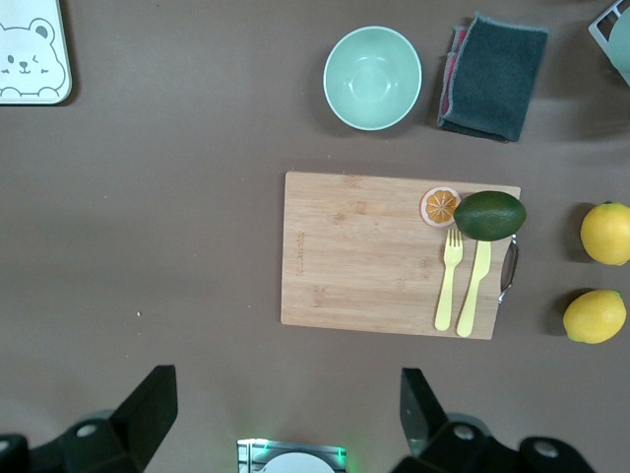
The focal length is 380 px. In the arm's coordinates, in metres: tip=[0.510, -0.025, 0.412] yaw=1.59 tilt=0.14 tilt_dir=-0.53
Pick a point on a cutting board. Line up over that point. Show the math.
Cutting board: pixel (364, 258)
Going straight down, the gripper lands at: (326, 215)
Gap right in the image: about 0.056 m
Gap up in the image: about -0.065 m
Image right, in the arm's axes = (cos(yaw), sin(yaw)) = (cos(1.59), sin(1.59)) = (-0.019, 1.000)
Image up, in the arm's axes = (-sin(yaw), cos(yaw)) = (-1.000, -0.019)
Move = gap right * image right + gap up * image up = 0.056 * (-0.019, 1.000) + (-0.065) * (-1.000, -0.019) = (0.064, 0.057) m
Goal = tip + move = (0.510, -0.025) + (0.064, 0.057) = (0.574, 0.032) m
Distance to move = sqrt(0.064^2 + 0.057^2) = 0.086 m
Lined up before moving (within 0.02 m)? 0.086 >= 0.02, so no
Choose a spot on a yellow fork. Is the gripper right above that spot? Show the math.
Yellow fork: pixel (454, 250)
Going straight down, the gripper lands at: (326, 215)
Gap right in the image: about 0.183 m
Gap up in the image: about -0.050 m
Image right, in the arm's axes = (cos(yaw), sin(yaw)) = (cos(1.59), sin(1.59)) = (-0.019, 1.000)
Image up, in the arm's axes = (-sin(yaw), cos(yaw)) = (-1.000, -0.019)
Move = gap right * image right + gap up * image up = 0.183 * (-0.019, 1.000) + (-0.050) * (-1.000, -0.019) = (0.047, 0.184) m
Goal = tip + move = (0.510, -0.025) + (0.047, 0.184) = (0.557, 0.159) m
Distance to move = sqrt(0.047^2 + 0.184^2) = 0.190 m
Lined up (within 0.02 m)? 0.190 >= 0.02, so no
